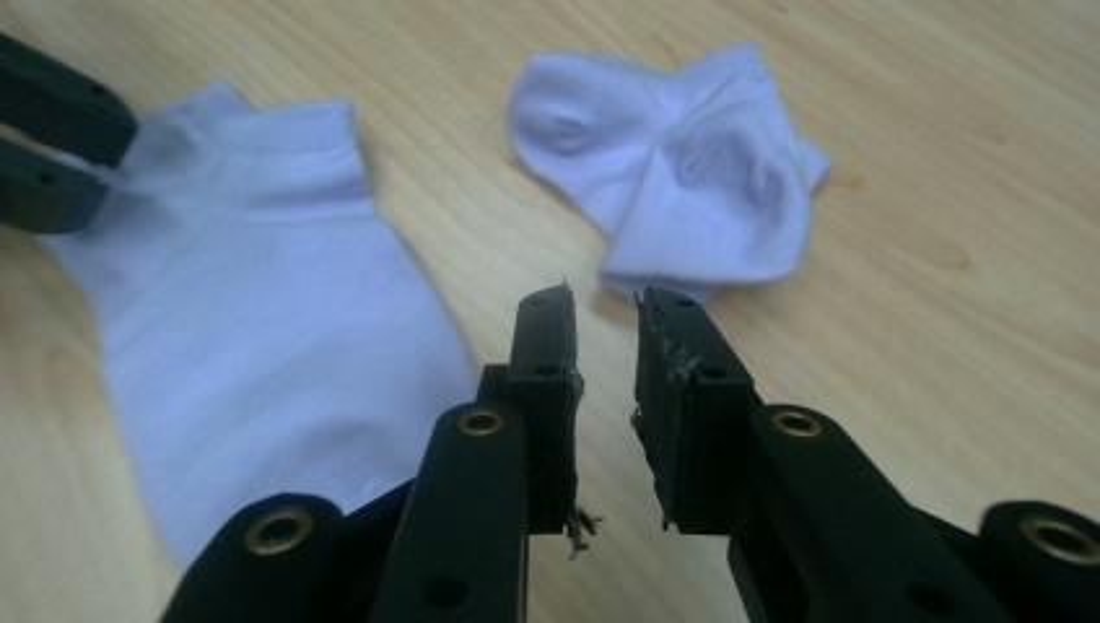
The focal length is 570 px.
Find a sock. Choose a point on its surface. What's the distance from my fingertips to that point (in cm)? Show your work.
Where the fingertips would meet: at (593, 344), depth ≈ 11.2 cm
Sock: at (289, 369), depth ≈ 14.2 cm
Ahead = object depth − fingertip depth = 14.2 − 11.2 = 3.0 cm
Right of the fingertips ≈ -7.4 cm
Down from the fingertips ≈ 0.8 cm
Straight-line distance = √(ahead² + right² + down²) = √(3.0² + (-7.4)² + 0.8²) = 8.0 cm
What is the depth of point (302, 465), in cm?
12.9
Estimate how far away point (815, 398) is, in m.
0.157
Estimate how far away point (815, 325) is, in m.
0.168
